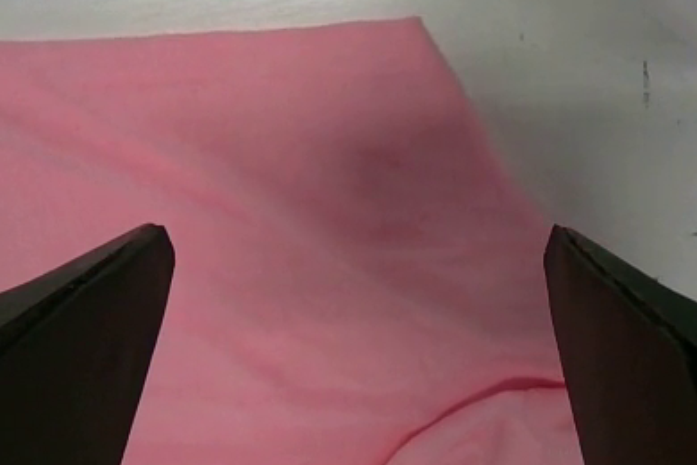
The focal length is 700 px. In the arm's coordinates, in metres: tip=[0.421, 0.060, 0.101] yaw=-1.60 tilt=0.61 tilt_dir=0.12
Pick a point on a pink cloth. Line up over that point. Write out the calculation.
Pink cloth: pixel (356, 422)
Going straight down, the gripper lands at: (396, 141)
Offset right in the image ≈ -0.015 m
Offset up in the image ≈ -0.113 m
Image right, in the arm's axes = (cos(yaw), sin(yaw)) = (cos(-1.60), sin(-1.60)) = (-0.029, -1.000)
Image up, in the arm's axes = (-sin(yaw), cos(yaw)) = (1.000, -0.029)
Move = offset right × image right + offset up × image up = -0.015 × (-0.029, -1.000) + (-0.113) × (1.000, -0.029) = (-0.113, 0.018) m
New position = tip + move = (0.421, 0.060) + (-0.113, 0.018) = (0.308, 0.078) m
Distance to move = √((-0.113)² + 0.018²) = 0.114 m
Lined up already (within 0.02 m)? 0.114 ≥ 0.02, so no
